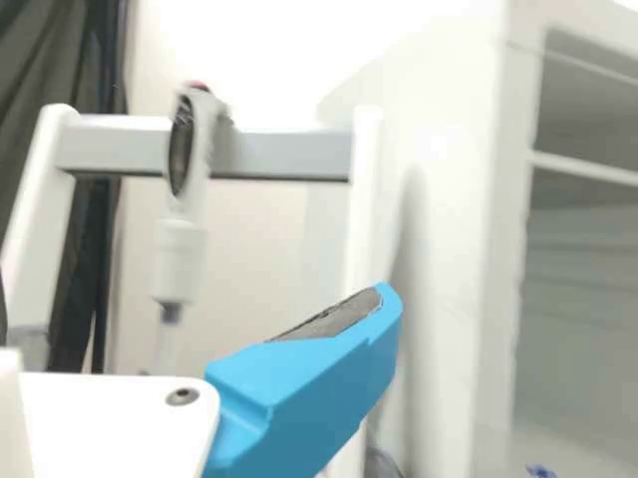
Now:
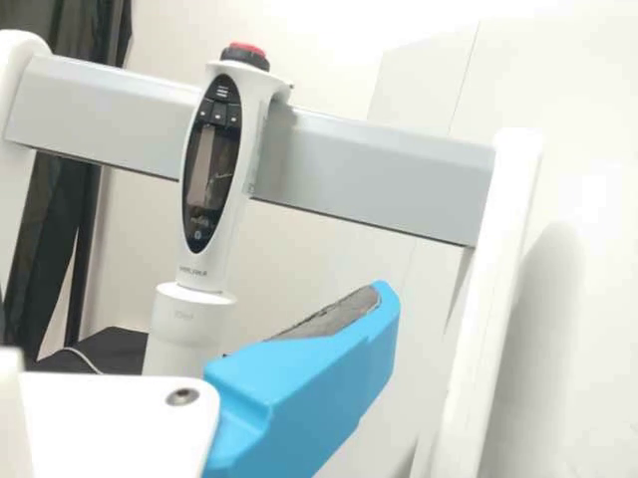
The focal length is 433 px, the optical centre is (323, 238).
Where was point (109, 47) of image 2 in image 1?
hidden
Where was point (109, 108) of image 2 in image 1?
[119, 138]
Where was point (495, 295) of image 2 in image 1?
[367, 202]
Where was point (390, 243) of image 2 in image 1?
[335, 228]
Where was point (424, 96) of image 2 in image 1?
[341, 121]
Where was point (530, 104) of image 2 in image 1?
[392, 103]
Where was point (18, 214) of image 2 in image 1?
[63, 219]
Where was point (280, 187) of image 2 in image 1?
[230, 166]
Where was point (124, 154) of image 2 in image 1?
[131, 164]
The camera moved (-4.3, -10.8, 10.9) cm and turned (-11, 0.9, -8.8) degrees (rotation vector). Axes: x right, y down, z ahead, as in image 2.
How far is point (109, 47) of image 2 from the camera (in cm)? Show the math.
Match in image 1: hidden, so can't triangulate
Estimated depth ≈ 98.1 cm
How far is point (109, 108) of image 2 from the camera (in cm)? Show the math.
Match in image 1: (119, 138)
Lens distortion: small
Corrected for the turn = (119, 138) rotated by (11, -0.9, 8.8) degrees = (121, 10)
Shift in y = 10 − 108 = -98 px
Pixels from centre = 10 − 238 = -228 px
Depth = (focal length × move down − pixels from centre × move ahead) ÷ shift = (433 × (-10.8) − (-228) × 10.9) ÷ (-98) = (-4676.4 − (-2485.2)) ÷ (-98) = -2191.2 ÷ (-98) = 22.4 cm
